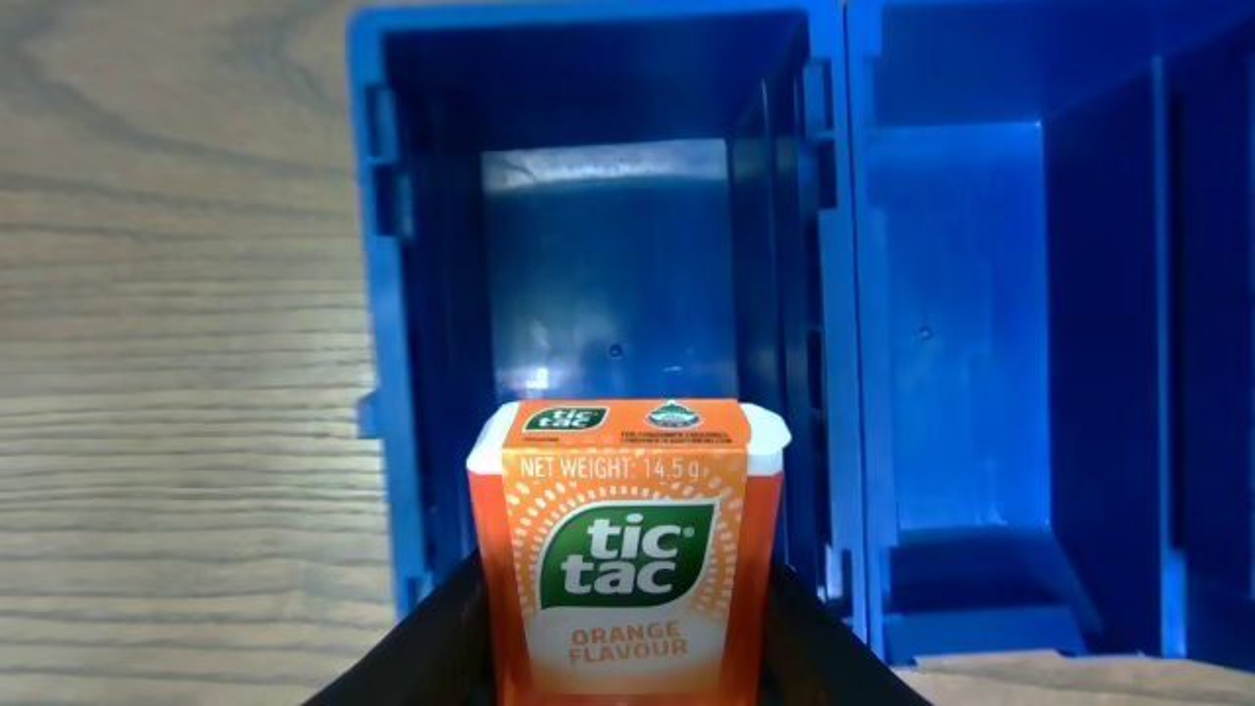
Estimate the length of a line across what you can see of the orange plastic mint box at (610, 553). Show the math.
True size ≈ 3.5 cm
Edges: (481, 553), (769, 553)
Size in the image = 769 − 481 = 288 px
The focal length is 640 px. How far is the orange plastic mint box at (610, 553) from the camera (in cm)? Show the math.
Depth = focal length × true size / size in the image = 640 × 3.5 / 288 = 7.8 cm
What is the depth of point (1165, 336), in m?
0.162
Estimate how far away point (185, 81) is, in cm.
20.9
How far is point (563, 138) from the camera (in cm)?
19.2
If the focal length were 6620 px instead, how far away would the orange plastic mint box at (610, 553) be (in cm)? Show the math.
Depth = focal length × true size / size in the image = 6620 × 3.5 / 288 = 80.5 cm
